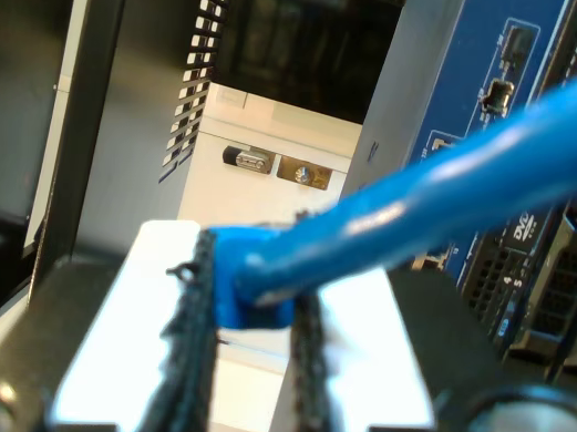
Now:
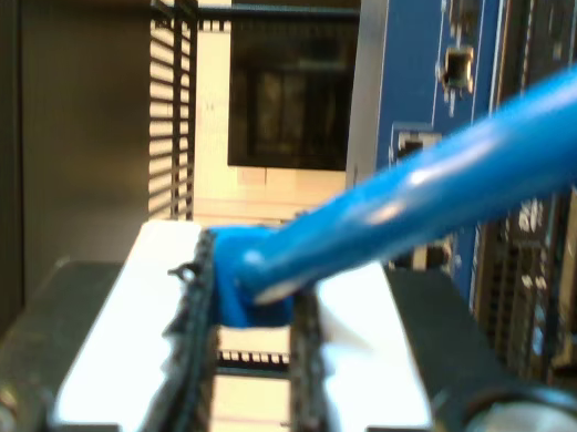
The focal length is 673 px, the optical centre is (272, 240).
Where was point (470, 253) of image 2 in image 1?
[466, 248]
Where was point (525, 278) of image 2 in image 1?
[506, 277]
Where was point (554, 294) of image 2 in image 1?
[526, 294]
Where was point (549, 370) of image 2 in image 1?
[506, 351]
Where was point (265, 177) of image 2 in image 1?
[244, 102]
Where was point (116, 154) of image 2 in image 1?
[164, 82]
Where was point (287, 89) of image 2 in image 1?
[282, 14]
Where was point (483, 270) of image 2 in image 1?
[474, 264]
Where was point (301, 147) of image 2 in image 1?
[283, 76]
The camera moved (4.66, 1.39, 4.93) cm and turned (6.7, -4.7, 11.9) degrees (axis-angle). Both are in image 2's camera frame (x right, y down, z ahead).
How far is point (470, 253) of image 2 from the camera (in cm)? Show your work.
In image 1: (466, 248)
Lens distortion: small
With the camera's turn undone = (466, 248) rotated by (-6.7, 4.7, -11.9) degrees = (534, 280)
Shift in x = 534 − 470 = 64 px
Pixels from centre = 534 − 272 = 262 px
Depth = (focal length × move right − pixels from centre × move ahead) / shift = (673 × 4.66 − 262 × 4.93) / 64 = (3136.18 − 1291.66) / 64 = 1844.52 / 64 = 28.8 cm
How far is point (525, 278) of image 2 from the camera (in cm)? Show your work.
In image 1: (506, 277)
Lens distortion: small
With the camera's turn undone = (506, 277) rotated by (-6.7, 4.7, -11.9) degrees = (583, 301)
Shift in x = 583 − 525 = 58 px
Pixels from centre = 583 − 272 = 311 px
Depth = (focal length × move right − pixels from centre × move ahead) / shift = (673 × 4.66 − 311 × 4.93) / 58 = (3136.18 − 1533.23) / 58 = 1602.95 / 58 = 27.6 cm
